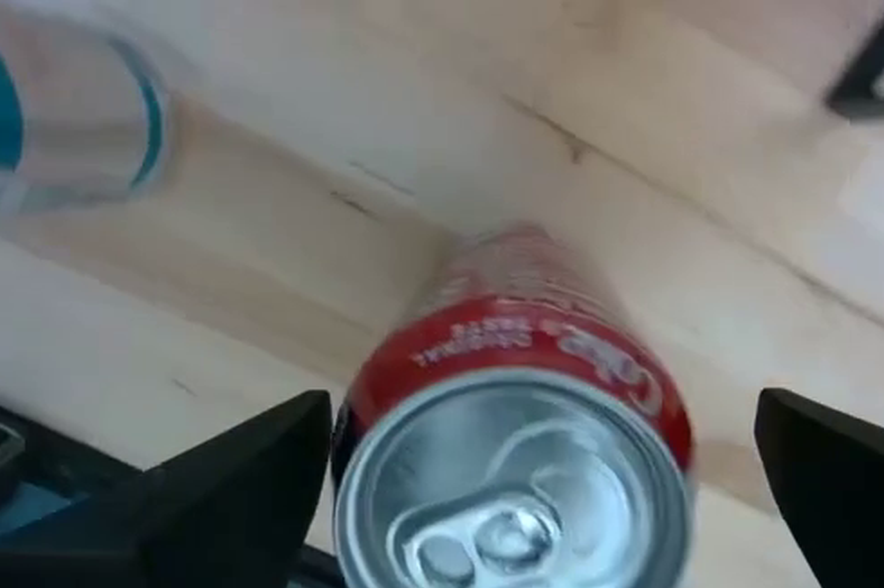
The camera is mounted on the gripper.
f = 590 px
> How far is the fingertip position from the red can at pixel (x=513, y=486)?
The red can at pixel (x=513, y=486) lies roughly 2.6 centimetres from the fingertips.
